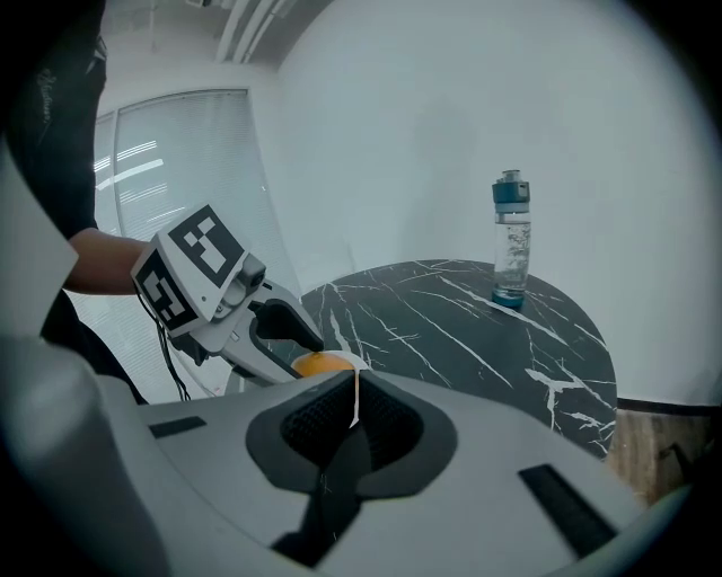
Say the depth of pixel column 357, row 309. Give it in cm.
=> 44.5
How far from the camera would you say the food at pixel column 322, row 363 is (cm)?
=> 19.2
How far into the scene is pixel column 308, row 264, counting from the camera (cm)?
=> 138.8
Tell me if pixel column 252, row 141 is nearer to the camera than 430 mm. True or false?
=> false
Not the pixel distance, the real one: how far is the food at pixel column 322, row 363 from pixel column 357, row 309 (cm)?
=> 25.9
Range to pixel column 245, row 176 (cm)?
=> 105.6
